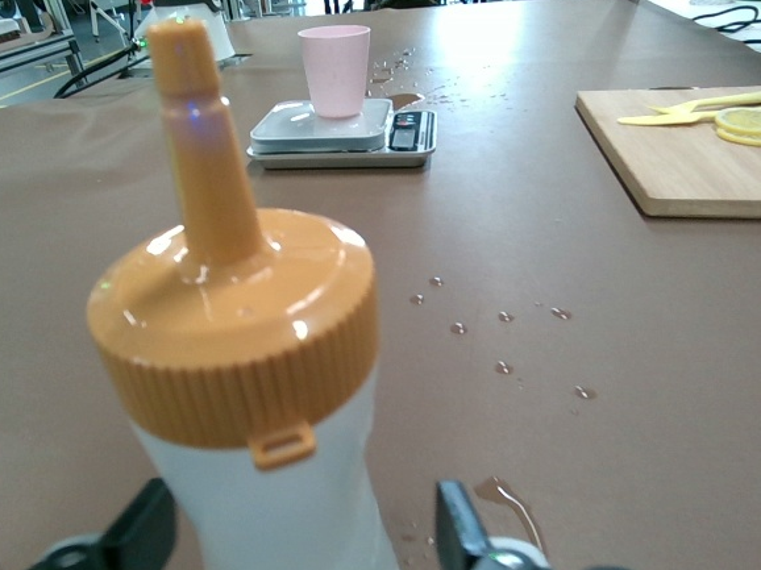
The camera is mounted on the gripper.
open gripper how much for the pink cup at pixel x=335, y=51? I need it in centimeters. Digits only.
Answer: 6.5
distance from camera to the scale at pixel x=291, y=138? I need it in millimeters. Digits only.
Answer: 536
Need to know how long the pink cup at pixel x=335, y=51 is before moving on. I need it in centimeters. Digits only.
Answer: 10.2
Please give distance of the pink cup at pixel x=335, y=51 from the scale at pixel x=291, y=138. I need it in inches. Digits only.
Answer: 3.8
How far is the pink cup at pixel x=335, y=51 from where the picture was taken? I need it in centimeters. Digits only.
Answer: 51.9
